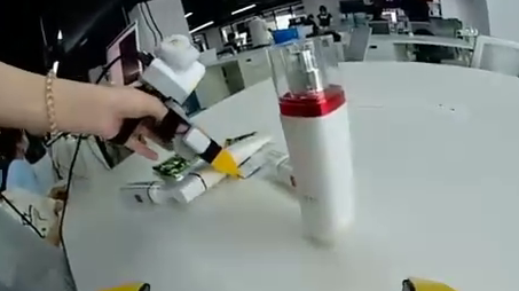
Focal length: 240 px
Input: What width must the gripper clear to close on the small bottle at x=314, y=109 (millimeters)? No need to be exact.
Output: roughly 44 millimeters
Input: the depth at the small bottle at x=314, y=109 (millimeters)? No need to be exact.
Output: roughly 143 millimeters
